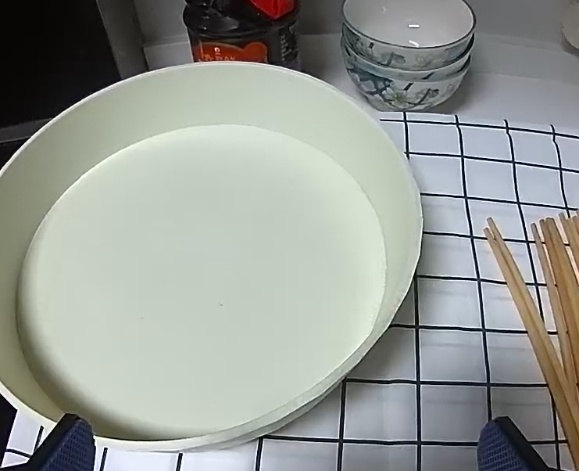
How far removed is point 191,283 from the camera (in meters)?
0.303

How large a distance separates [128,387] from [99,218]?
0.139 meters

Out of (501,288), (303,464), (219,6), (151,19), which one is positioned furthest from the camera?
(151,19)

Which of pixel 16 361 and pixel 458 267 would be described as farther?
pixel 458 267

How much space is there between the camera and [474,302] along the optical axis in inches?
12.30

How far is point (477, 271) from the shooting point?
32.8cm

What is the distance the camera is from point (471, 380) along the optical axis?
279 millimetres

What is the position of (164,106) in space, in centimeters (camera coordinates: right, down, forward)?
(-10.2, -10.7, 37.6)

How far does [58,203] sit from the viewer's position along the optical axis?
355 millimetres

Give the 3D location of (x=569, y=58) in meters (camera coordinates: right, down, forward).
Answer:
(0.314, -0.208, 0.452)

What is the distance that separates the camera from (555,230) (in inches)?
13.45

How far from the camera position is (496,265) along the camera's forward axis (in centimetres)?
33.0

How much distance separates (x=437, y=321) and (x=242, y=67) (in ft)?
0.770

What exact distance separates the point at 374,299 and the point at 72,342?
0.194m

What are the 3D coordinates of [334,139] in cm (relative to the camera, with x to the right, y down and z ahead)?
(3.3, -7.1, 35.2)

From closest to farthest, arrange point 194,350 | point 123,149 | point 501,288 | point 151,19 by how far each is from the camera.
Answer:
point 194,350 < point 501,288 < point 123,149 < point 151,19

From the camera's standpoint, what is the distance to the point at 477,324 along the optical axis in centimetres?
30.2

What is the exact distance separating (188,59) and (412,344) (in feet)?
1.202

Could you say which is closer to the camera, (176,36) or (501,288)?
(501,288)

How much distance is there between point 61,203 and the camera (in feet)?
1.160

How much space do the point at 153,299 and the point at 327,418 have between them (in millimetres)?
132

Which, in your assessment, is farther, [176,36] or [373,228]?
[176,36]

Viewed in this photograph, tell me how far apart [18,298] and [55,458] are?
0.866 ft
